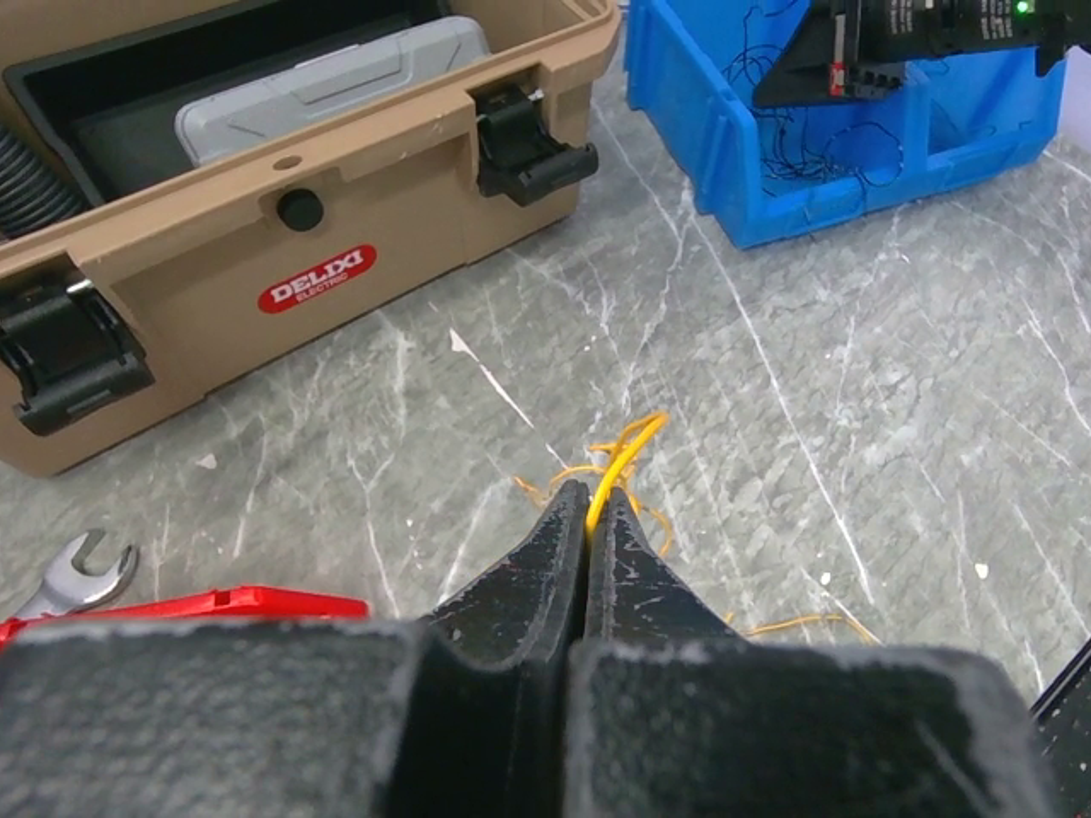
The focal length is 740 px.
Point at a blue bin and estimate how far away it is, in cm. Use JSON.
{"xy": [793, 169], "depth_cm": 64.0}
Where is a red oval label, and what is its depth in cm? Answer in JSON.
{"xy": [307, 285], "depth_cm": 45.9}
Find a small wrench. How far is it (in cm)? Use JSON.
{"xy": [70, 592], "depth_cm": 41.2}
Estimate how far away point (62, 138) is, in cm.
44.1
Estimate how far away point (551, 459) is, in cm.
48.9
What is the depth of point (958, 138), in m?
0.685
